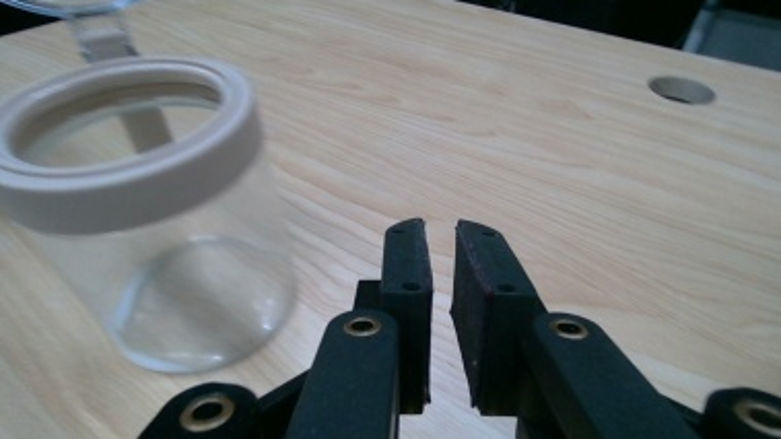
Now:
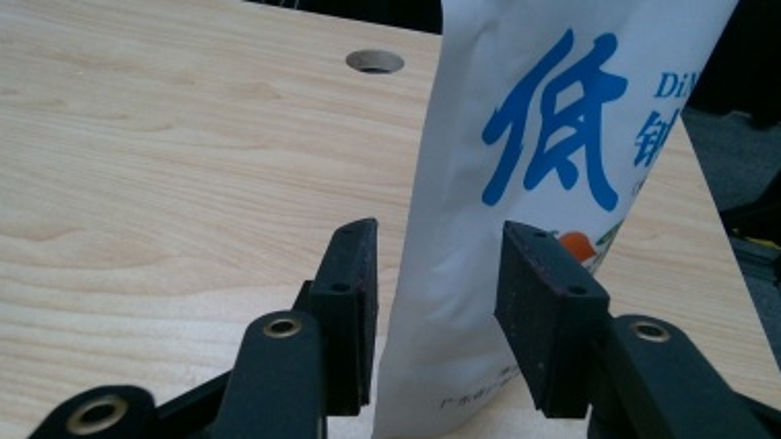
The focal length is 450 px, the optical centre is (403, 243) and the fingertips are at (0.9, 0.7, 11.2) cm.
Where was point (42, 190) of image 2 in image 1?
[399, 177]
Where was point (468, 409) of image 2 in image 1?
out of view
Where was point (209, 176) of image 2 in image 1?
[541, 188]
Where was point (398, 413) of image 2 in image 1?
out of view
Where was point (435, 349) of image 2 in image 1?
out of view
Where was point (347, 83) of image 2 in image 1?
[657, 111]
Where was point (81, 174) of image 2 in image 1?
[427, 167]
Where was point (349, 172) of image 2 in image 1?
[684, 206]
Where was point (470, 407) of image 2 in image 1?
out of view
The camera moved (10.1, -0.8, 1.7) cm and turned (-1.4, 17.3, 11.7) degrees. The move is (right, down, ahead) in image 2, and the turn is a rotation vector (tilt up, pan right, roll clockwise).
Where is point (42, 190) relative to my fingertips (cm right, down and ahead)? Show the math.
Same point in image 1: (399, 177)
Lens distortion: small
With the camera's turn undone = (399, 177) rotated by (1.4, -17.3, -11.7) degrees = (243, 179)
Shift in x = 243 - 42 = 201 px
Pixels from centre = 243 - 403 = -160 px
Depth = (focal length * move right - pixels from centre * move ahead) / shift = (450 * 10.1 - (-160) * 1.7) / 201 = (4545 - (-272)) / 201 = 4817 / 201 = 24.0 cm
Right of the camera: about -19.5 cm
Down from the camera: about -2.8 cm
From the fingertips = (right, down, depth) - fingertips = (-19.5, -2.8, 24.0) - (0.9, 0.7, 11.2) = (-20.4, -3.5, 12.8) cm
Between the fingers? no
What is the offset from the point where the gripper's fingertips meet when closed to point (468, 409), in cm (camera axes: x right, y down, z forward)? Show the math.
Same point in image 1: out of view, so can't triangulate
Depth: about 15.3 cm
Right of the camera = (x - centre x) * depth / focal length = (468 - 403) * 15.3 / 450 = 2.2 cm
Down from the camera = (y - centre y) * depth / focal length = (409 - 243) * 15.3 / 450 = 5.6 cm
From the fingertips = (right, down, depth) - fingertips = (2.2, 5.6, 15.3) - (0.9, 0.7, 11.2) = (1.3, 4.9, 4.1) cm
Between the fingers? no
